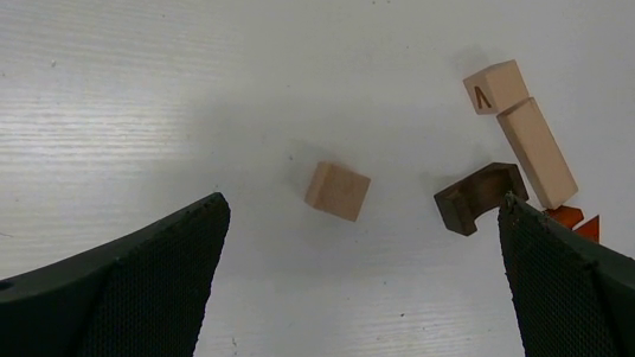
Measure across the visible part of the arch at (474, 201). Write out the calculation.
Actual span: about 6.6 cm
Edge pixels: (442, 220), (521, 176)
Apparent span = sqrt((521 - 442)^2 + (220 - 176)^2) = 90 px
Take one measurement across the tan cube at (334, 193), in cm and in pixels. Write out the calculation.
Actual span: about 3.0 cm
Edge pixels: (328, 212), (345, 166)
Apparent span = sqrt((345 - 328)^2 + (212 - 166)^2) = 49 px
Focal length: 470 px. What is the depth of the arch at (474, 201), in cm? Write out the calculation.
Distance = focal length * actual span / apparent span = 470 * 6.6 / 90 = 34.5 cm
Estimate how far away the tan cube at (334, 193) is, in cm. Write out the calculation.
Distance = focal length * actual span / apparent span = 470 * 3.0 / 49 = 28.8 cm
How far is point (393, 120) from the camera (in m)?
0.337
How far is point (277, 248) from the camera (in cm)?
30.9
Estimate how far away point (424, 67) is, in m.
0.345
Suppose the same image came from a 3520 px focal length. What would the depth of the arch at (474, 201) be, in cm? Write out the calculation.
Distance = focal length * actual span / apparent span = 3520 * 6.6 / 90 = 258.1 cm
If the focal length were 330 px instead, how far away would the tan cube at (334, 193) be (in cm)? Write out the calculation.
Distance = focal length * actual span / apparent span = 330 * 3.0 / 49 = 20.2 cm
